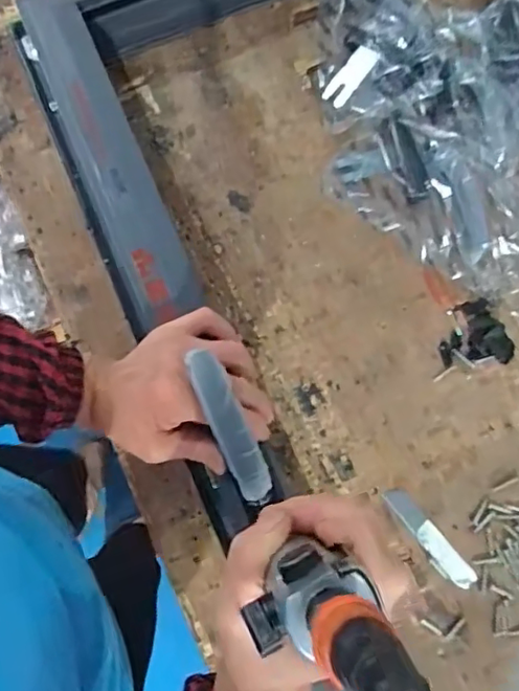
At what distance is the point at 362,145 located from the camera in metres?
0.575

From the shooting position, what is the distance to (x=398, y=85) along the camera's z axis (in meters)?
0.551

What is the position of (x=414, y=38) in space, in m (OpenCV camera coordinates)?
(0.141, -0.280, 0.548)

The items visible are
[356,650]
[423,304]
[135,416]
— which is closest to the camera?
[356,650]

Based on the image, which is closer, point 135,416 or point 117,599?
point 135,416

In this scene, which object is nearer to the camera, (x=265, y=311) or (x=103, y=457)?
(x=265, y=311)

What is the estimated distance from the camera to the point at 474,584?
522 millimetres

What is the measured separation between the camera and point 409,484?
1.760 ft

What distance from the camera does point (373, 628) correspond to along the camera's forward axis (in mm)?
190

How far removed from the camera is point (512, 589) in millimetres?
523

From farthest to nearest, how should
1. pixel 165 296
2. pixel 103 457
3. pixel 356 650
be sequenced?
pixel 103 457 → pixel 165 296 → pixel 356 650

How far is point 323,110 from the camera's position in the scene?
23.09 inches

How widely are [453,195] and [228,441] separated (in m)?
0.326

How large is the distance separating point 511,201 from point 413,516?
0.987 feet

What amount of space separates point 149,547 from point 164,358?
0.744 meters

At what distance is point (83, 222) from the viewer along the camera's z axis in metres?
0.573

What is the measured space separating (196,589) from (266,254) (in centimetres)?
30.9

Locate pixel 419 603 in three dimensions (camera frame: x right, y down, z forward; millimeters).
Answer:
(137, 222, 518)

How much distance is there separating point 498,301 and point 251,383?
0.257 metres

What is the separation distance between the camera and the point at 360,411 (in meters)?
0.548

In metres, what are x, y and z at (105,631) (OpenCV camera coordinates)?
(-0.121, 0.225, 0.464)

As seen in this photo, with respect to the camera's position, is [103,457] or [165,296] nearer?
[165,296]

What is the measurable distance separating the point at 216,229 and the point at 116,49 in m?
0.211
